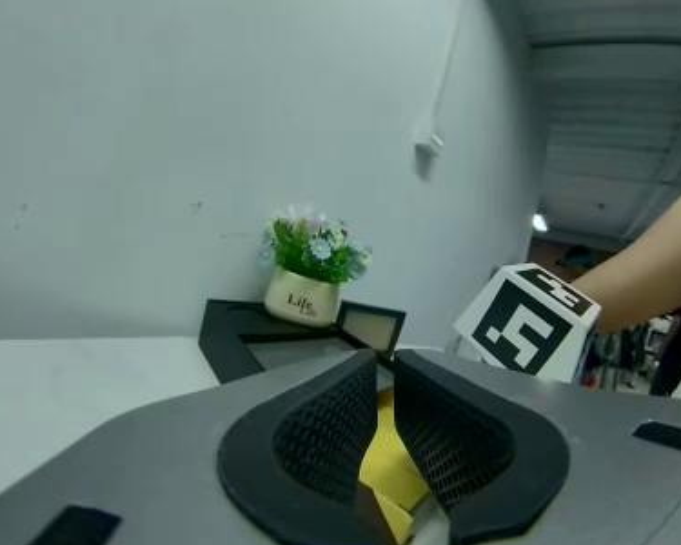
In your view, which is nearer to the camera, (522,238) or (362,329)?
(362,329)

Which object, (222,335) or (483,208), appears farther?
(483,208)

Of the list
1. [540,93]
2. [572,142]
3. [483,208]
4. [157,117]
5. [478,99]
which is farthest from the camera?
[572,142]

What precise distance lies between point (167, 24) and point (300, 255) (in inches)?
16.05

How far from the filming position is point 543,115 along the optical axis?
1.631m

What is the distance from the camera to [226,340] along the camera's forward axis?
359 millimetres

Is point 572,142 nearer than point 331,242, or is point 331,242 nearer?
point 331,242

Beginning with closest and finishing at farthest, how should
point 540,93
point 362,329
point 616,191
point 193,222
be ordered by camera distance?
1. point 193,222
2. point 362,329
3. point 540,93
4. point 616,191

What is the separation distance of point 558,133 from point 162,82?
3135mm

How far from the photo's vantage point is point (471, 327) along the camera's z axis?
18.6cm

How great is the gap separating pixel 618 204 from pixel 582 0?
11.250ft

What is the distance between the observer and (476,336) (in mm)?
182

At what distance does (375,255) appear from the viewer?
0.722 metres

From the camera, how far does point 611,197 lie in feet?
8.525

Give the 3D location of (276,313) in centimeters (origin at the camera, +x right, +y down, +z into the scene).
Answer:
(-10.4, 6.8, 45.6)

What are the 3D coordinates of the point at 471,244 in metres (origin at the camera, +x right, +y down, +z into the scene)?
(0.585, -0.113, 1.143)

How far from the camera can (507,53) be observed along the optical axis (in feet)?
3.103

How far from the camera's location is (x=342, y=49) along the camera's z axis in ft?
1.490

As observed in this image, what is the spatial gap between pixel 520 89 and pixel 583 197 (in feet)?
9.970

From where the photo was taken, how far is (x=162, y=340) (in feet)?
1.340

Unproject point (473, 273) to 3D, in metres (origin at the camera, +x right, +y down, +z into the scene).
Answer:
(0.645, 0.021, 1.257)

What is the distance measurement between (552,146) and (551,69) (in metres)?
1.428

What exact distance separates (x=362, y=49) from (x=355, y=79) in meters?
0.076
